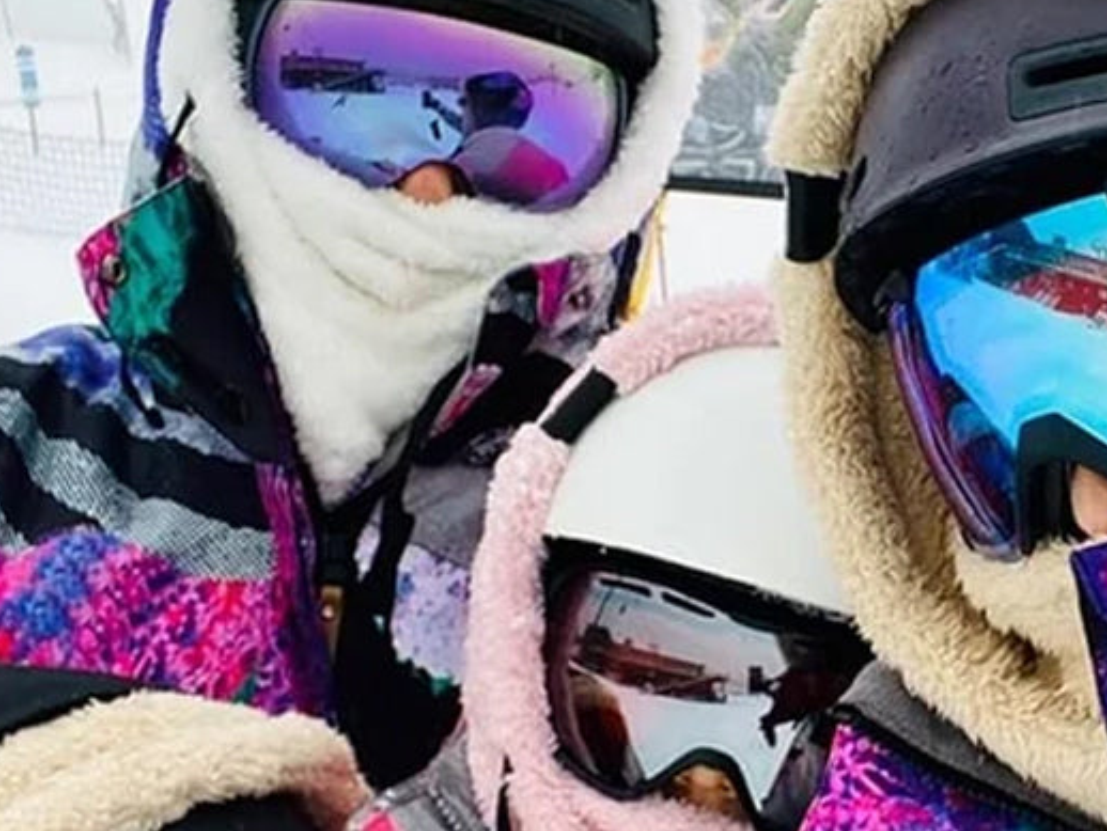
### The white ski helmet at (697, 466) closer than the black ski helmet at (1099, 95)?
No

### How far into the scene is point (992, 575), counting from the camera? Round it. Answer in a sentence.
Point (992, 575) is at a depth of 113 centimetres.

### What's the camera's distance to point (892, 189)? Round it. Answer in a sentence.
The depth at point (892, 189) is 108 centimetres.

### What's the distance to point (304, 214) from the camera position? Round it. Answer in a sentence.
Along the camera's viewing axis, point (304, 214) is 165 centimetres out.

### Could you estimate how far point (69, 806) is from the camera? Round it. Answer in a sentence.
Looking through the camera, point (69, 806) is about 114 centimetres away.

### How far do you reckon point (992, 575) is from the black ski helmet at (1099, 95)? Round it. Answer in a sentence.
A string stretched from point (992, 575) to the black ski helmet at (1099, 95) would measure 21 centimetres.

